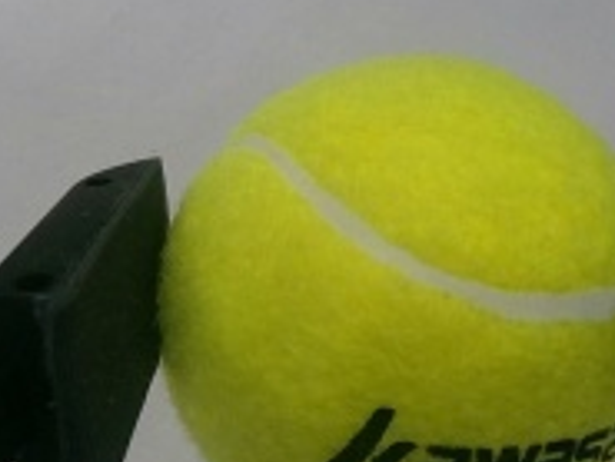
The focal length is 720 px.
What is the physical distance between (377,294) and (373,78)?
2.8 cm

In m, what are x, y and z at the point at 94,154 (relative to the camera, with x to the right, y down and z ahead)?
(-0.052, -0.019, 0.183)

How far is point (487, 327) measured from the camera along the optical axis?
62 mm

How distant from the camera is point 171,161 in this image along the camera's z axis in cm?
18.3

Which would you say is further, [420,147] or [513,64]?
[513,64]

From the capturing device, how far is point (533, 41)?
0.681ft

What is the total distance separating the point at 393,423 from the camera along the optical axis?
6.4cm

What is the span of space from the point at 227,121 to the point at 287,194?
0.401 feet

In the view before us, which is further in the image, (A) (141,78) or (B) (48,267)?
(A) (141,78)

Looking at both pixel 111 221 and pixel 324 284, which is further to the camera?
pixel 111 221

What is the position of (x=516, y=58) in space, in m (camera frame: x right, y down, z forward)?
(0.060, -0.049, 0.205)

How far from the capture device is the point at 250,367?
0.229 feet

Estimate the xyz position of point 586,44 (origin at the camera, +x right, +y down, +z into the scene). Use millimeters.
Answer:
(82, -54, 209)

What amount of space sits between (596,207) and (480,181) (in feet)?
0.04

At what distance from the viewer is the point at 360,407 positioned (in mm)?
64

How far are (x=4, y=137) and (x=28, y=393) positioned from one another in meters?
0.12

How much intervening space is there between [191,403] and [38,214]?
0.11 m

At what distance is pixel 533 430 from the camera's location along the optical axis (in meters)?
0.07

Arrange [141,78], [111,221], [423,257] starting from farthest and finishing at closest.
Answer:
1. [141,78]
2. [111,221]
3. [423,257]

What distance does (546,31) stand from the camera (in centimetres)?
21.0

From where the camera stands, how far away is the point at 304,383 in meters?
0.07

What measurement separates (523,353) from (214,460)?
39 millimetres

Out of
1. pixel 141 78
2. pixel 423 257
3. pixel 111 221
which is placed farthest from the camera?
pixel 141 78
